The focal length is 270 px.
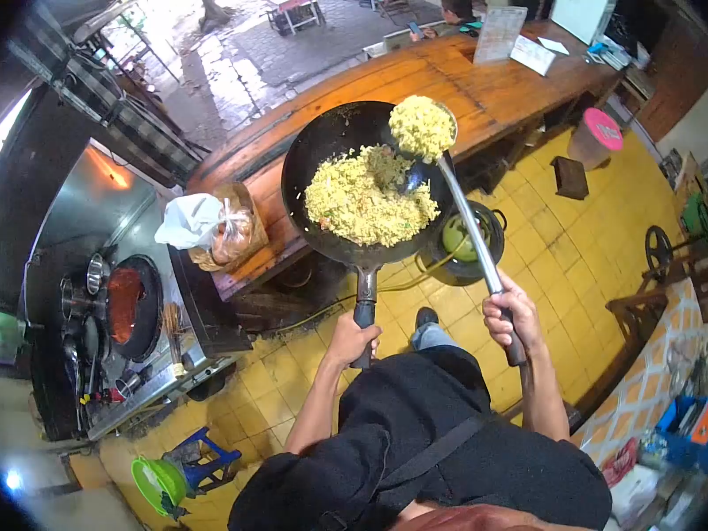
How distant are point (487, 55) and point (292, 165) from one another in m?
0.865

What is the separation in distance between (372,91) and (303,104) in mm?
237

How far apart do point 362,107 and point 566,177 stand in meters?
1.464

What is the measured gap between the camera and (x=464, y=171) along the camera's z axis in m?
1.076

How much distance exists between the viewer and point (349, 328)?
466 mm

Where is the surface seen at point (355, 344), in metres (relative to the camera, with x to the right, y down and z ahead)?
(0.002, 0.134, 0.450)

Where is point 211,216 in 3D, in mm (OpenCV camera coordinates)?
(-367, -124, 623)

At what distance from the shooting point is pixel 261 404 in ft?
4.490

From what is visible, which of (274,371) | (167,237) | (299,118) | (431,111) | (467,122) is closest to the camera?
(431,111)

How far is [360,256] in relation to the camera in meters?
0.571

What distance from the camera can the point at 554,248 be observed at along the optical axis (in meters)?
1.249

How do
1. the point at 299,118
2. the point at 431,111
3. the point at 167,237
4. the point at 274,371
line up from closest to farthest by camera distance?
1. the point at 431,111
2. the point at 167,237
3. the point at 299,118
4. the point at 274,371

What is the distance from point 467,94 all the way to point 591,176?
1.177 meters

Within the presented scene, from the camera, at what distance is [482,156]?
104.5 cm

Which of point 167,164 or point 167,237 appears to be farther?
point 167,164

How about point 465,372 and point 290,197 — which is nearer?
point 465,372

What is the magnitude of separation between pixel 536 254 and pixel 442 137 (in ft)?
3.876

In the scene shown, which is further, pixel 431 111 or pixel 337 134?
pixel 337 134

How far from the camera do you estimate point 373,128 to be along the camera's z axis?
1.889ft

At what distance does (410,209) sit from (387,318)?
909 millimetres

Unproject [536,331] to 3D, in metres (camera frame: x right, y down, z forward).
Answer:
(0.255, 0.095, 0.312)

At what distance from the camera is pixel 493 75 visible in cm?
72.5

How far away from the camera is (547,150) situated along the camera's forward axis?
4.286 ft
